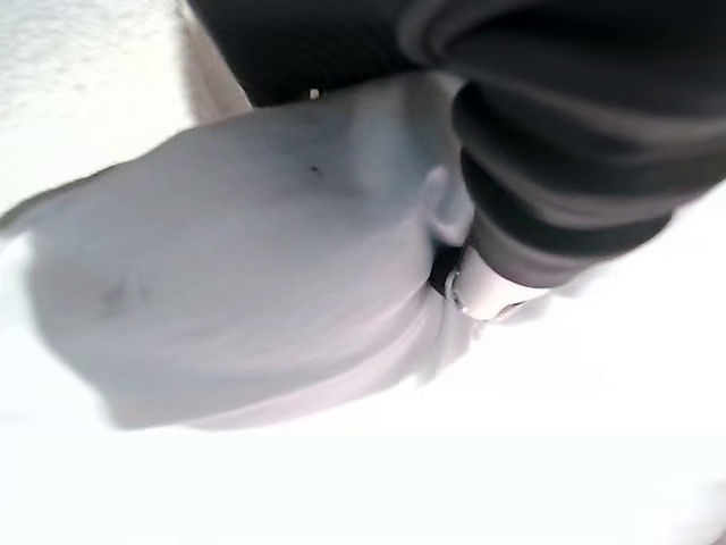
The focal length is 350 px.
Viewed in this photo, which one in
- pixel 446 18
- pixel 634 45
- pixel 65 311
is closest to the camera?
pixel 634 45

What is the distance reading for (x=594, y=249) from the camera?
10.1 centimetres

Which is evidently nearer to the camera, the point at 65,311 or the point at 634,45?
the point at 634,45

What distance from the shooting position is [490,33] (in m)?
0.066

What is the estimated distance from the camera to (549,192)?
8.0 cm

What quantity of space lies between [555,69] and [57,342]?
185 mm

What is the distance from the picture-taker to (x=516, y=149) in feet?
0.251

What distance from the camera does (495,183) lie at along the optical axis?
0.303 ft

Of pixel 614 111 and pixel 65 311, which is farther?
pixel 65 311

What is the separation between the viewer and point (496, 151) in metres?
0.080

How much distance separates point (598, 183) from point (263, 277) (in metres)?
0.099

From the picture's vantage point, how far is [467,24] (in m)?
0.072

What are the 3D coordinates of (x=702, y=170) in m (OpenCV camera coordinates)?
(0.066, -0.024, 0.071)

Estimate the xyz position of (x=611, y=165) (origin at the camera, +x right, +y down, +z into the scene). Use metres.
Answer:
(0.047, -0.025, 0.069)

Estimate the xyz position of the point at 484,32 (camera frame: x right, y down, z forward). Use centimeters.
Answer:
(2.1, -4.8, 6.6)

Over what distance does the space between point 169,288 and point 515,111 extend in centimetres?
12.2

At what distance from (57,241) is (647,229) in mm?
193

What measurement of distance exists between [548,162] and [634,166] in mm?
15

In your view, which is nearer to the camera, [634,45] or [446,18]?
[634,45]

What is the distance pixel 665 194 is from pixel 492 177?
0.036m

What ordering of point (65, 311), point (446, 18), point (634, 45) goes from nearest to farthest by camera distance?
point (634, 45) → point (446, 18) → point (65, 311)

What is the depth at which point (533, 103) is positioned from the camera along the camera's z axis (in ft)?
0.215

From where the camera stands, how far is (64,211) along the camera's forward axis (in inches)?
4.93
